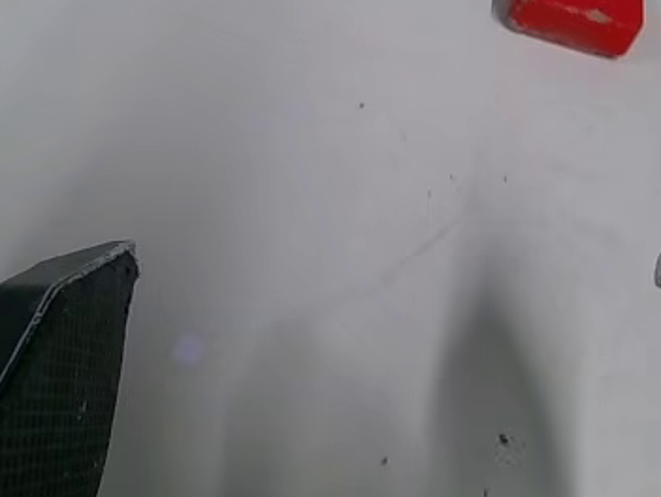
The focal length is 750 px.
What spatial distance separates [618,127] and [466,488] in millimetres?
93

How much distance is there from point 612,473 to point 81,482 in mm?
88

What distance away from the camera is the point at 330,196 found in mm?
152

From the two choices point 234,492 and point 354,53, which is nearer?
point 234,492

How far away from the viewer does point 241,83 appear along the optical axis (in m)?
0.167

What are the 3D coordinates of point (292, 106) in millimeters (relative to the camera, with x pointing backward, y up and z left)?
(-165, 32, 8)

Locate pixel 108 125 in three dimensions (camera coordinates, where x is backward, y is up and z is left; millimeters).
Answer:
(-156, 27, 48)

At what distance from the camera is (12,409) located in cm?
6.4

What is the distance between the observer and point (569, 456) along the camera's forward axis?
128mm

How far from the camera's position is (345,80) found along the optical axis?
171 millimetres

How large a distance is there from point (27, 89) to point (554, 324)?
120 mm

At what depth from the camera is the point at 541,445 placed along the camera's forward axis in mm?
128

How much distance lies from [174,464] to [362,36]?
4.34 inches

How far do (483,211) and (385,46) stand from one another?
0.167 ft

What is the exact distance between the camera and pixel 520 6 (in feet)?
0.582

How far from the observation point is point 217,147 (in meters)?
0.156

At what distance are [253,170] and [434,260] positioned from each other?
41mm

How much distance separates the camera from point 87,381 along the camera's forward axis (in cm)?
8.2

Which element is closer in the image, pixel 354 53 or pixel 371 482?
pixel 371 482

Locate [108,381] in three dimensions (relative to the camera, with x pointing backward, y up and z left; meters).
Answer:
(-0.089, -0.016, 0.027)
